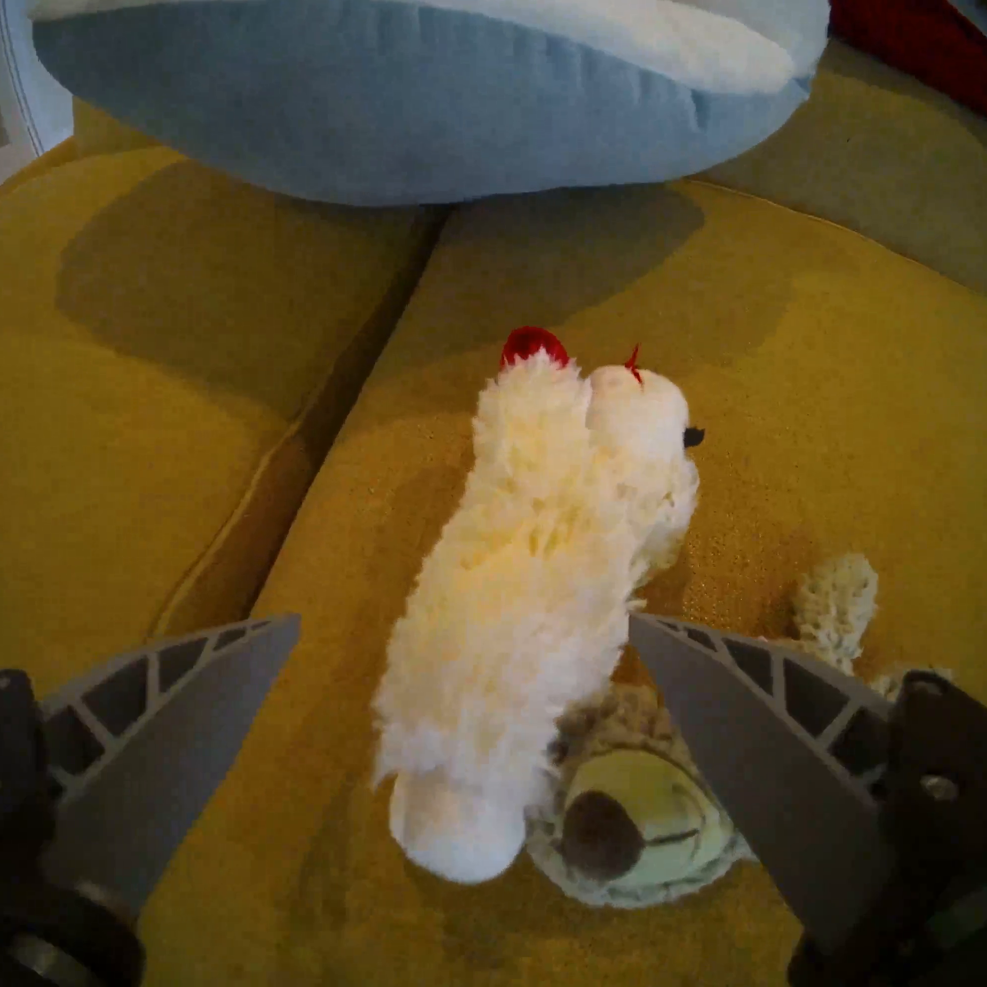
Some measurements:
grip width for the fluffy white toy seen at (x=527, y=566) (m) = 0.057
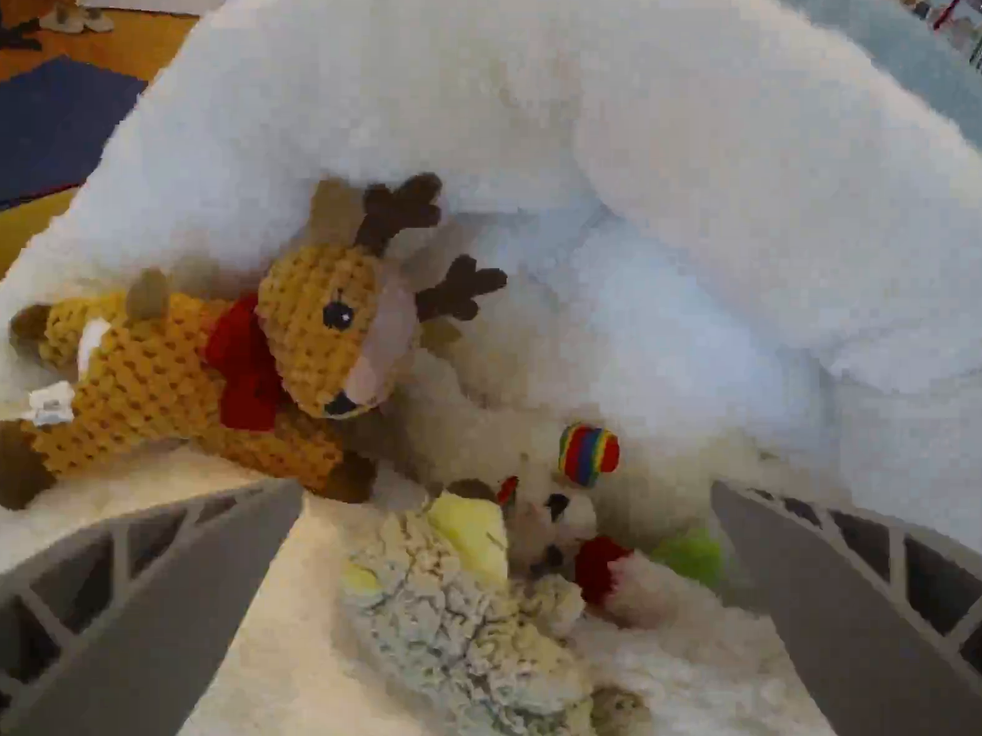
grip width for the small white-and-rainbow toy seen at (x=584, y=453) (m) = 0.032
